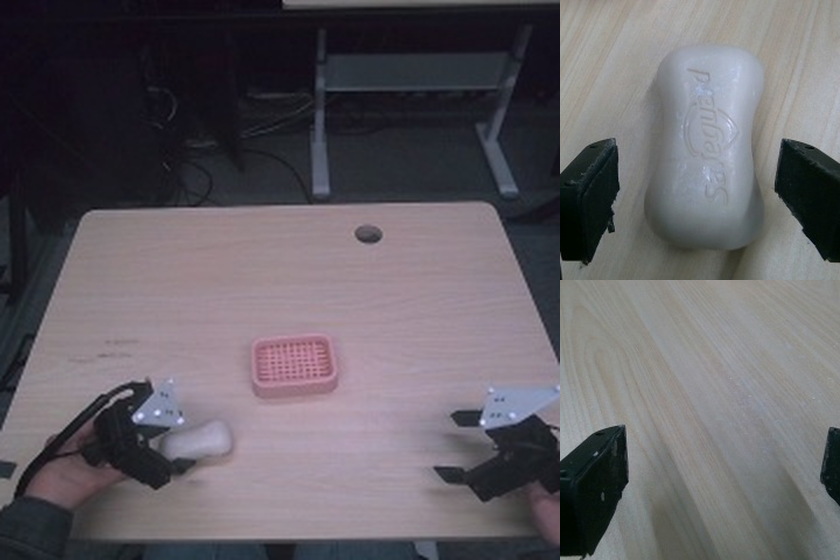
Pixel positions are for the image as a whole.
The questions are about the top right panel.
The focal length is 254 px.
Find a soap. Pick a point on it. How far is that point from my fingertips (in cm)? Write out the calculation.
Where the fingertips would meet: pixel (697, 156), depth ≈ 11.4 cm
Soap: pixel (707, 150), depth ≈ 10.3 cm
Forward = object depth - fingertip depth = 10.3 - 11.4 = -1.1 cm
Right of the fingertips ≈ 0.3 cm
Down from the fingertips ≈ -0.4 cm
Distance = √(forward² + right² + down²) = √((-1.1)² + 0.3² + (-0.4)²) = 1.2 cm
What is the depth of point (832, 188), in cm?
7.0
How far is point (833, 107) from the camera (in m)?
0.132
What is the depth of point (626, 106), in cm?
14.4
